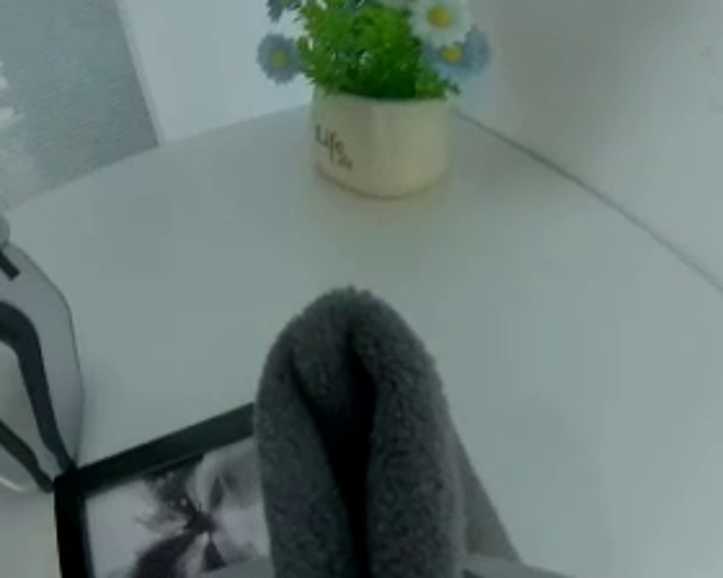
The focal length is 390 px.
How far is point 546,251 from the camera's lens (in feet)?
0.890

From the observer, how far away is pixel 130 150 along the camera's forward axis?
140.4 cm

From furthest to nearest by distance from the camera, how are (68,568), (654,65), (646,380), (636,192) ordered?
1. (636,192)
2. (654,65)
3. (646,380)
4. (68,568)

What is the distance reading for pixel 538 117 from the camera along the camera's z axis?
367 mm

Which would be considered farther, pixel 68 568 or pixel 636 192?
pixel 636 192

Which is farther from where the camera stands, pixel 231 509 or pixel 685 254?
pixel 685 254

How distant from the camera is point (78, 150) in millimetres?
1282

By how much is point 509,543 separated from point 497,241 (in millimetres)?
206

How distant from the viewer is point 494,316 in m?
0.229

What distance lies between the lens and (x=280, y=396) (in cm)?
7.6

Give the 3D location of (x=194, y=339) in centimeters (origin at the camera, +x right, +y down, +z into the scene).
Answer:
(-10.0, 2.8, 22.2)

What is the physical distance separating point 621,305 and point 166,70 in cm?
144.8

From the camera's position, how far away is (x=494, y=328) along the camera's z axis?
22.2cm

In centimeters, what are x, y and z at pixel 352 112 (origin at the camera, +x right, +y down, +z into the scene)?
(-0.7, -13.5, 29.2)

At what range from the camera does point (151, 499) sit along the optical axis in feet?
0.490

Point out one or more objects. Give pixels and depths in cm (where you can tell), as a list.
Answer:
- small potted plant (386, 89): 28.6 cm
- folded dark grey cloth (357, 530)

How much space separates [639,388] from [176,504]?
0.250 m

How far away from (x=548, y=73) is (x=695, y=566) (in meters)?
0.400
